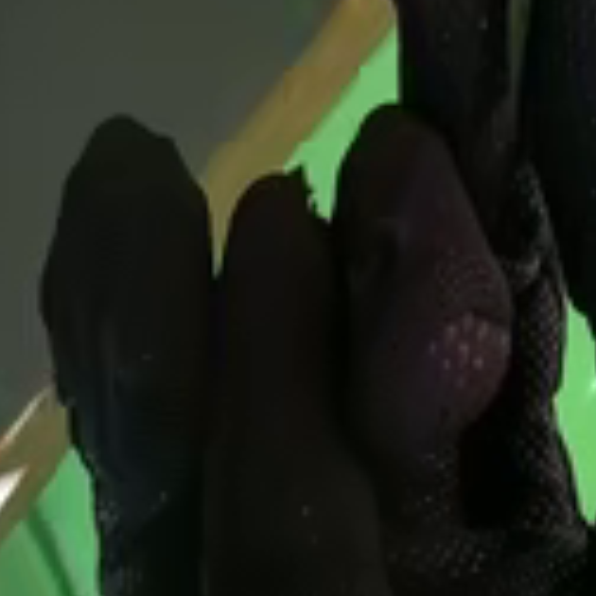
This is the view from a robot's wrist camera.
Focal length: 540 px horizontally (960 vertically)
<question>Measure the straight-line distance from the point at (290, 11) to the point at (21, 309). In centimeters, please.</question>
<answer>Around 16 cm</answer>
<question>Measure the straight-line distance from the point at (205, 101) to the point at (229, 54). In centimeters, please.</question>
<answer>Around 2 cm</answer>
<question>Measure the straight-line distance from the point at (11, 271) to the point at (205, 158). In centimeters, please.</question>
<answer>Around 11 cm</answer>
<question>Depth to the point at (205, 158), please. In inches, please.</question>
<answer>Around 13 in</answer>
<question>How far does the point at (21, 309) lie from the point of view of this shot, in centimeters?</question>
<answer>Around 28 cm</answer>
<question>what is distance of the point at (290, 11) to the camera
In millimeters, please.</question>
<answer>Around 294 mm</answer>
